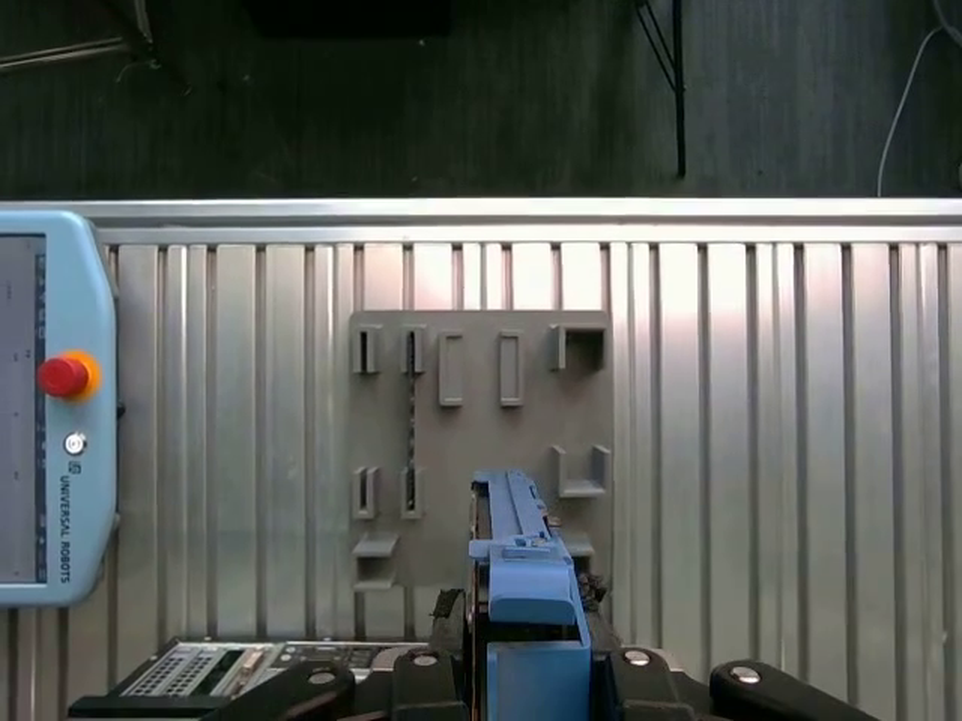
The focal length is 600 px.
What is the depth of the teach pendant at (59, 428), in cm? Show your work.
Physical span: about 28.9 cm
Edge pixels: (59, 212), (59, 604)
Span in pixels = 604 - 212 = 392 px
Distance = focal length * physical span / span in pixels = 600 * 28.9 / 392 = 44.2 cm
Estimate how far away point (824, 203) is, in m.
0.481
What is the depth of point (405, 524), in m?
0.466
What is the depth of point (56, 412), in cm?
43.2
